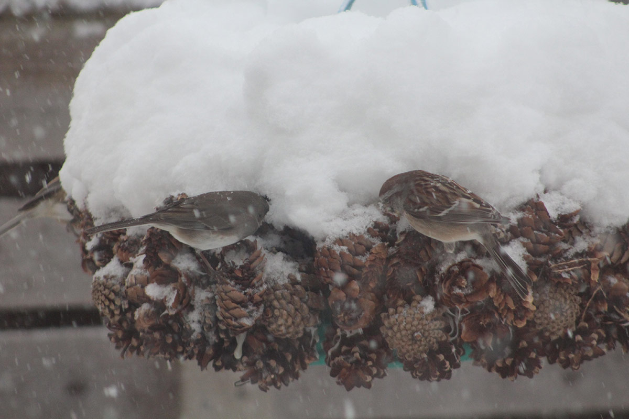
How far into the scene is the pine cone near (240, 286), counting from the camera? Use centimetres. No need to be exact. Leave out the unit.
43
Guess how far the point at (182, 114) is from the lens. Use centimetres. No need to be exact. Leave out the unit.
49
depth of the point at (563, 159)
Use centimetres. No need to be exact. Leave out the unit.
44
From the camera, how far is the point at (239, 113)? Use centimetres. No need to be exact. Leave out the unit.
48
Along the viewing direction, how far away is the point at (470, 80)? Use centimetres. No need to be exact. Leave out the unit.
45
